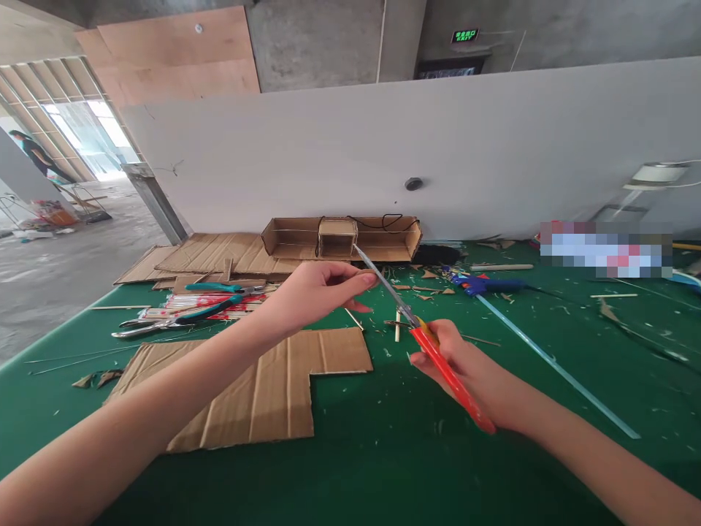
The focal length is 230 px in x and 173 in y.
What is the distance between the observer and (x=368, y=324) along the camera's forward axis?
1.210 ft

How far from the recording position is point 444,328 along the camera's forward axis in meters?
0.262

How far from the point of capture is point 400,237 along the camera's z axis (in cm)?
56.8

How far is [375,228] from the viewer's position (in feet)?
1.611

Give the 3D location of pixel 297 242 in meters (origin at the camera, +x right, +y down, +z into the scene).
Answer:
(-0.123, -0.064, 0.516)

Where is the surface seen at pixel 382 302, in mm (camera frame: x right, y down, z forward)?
(54, 92, 420)

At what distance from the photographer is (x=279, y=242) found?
51.4 centimetres

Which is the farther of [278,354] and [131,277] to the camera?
[131,277]

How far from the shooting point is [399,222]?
0.488 metres

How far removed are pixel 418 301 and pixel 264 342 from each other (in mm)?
311

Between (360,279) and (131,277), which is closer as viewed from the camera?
(360,279)

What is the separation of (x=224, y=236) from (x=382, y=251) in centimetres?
40.8

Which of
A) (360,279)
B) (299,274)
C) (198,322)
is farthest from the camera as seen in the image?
(198,322)

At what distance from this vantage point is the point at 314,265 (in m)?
0.216

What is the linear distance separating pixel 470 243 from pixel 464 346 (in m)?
0.467

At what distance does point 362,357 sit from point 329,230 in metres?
0.295

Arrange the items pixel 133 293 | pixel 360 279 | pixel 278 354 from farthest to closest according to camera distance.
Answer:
pixel 133 293 > pixel 278 354 > pixel 360 279

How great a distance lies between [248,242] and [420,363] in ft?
1.598

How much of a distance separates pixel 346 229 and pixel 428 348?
316 millimetres

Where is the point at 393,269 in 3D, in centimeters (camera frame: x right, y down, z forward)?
(9.1, 1.8, 52.3)

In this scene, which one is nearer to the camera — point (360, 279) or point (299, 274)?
point (299, 274)

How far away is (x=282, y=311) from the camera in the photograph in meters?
0.184

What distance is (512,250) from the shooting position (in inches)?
24.22
